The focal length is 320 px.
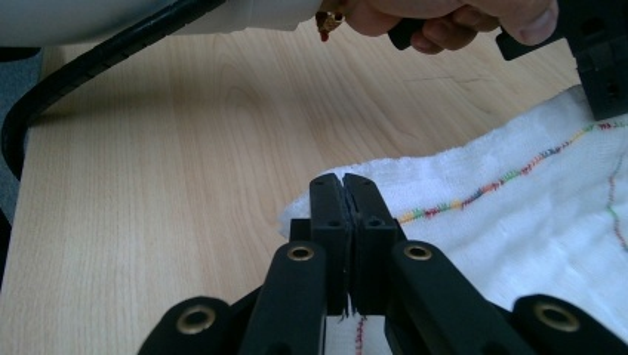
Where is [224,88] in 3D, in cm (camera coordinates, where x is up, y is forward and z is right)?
(6.9, 25.0, -6.9)

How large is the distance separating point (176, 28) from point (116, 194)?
0.322 feet

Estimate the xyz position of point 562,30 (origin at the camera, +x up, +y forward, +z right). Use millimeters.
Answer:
(82, 178, 138)

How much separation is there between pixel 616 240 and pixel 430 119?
154mm

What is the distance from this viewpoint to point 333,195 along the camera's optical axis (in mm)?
95

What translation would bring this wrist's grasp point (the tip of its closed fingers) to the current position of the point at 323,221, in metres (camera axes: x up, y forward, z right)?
(-0.005, -0.031, -0.006)

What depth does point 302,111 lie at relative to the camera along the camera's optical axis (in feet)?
0.823

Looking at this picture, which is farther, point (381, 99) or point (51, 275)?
point (381, 99)

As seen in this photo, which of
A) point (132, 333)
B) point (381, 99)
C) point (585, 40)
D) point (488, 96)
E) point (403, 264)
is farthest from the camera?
point (488, 96)

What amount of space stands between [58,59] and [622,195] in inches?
16.41

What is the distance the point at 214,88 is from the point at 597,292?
29.2cm

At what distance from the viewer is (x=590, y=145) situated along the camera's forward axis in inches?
7.66

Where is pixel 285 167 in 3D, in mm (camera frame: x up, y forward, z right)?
(6, 214, -19)

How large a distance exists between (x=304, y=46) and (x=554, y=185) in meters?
0.232

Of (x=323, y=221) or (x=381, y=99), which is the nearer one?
(x=323, y=221)

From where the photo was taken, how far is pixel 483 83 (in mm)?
329

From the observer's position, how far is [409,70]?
317mm

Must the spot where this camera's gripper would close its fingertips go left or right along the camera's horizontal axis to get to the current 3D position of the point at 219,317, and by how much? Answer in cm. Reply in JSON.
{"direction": "left", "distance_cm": 2.5}

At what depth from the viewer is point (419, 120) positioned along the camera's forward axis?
0.894ft

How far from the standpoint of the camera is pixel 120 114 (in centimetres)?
21.4

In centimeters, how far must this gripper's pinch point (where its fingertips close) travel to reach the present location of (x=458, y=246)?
11.2

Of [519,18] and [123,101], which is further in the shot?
[123,101]

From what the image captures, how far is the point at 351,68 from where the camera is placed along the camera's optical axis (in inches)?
11.78

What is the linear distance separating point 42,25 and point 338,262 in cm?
21.1

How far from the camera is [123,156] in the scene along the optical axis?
19.5 centimetres

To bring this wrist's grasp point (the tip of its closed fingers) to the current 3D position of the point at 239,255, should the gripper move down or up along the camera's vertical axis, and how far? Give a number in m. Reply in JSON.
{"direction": "down", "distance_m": 0.035}

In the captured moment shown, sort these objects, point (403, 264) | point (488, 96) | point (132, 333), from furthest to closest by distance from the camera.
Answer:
point (488, 96)
point (132, 333)
point (403, 264)
